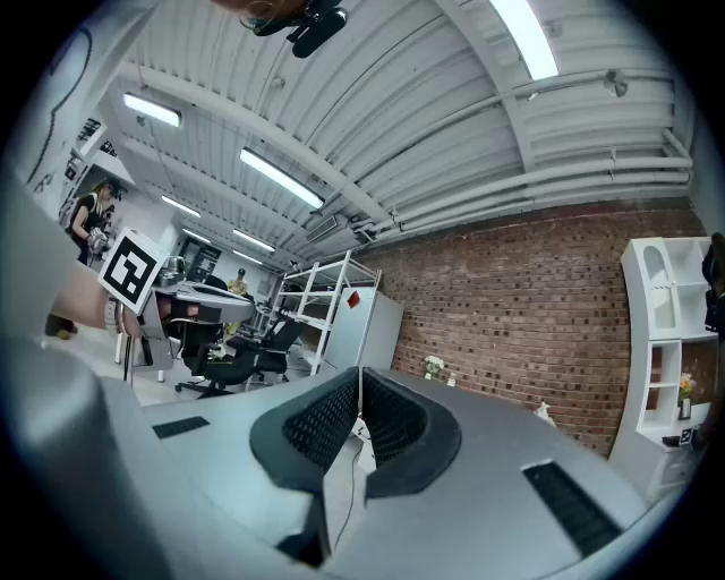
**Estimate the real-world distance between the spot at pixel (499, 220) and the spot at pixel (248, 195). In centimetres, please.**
~410.0 cm

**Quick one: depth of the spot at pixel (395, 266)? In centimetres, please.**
~235.4 cm

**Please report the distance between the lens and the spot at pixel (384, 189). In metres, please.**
~2.090 m

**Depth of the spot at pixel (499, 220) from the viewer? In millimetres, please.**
~1442 mm

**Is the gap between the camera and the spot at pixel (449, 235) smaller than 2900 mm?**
yes

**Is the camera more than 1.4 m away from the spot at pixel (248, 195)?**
yes

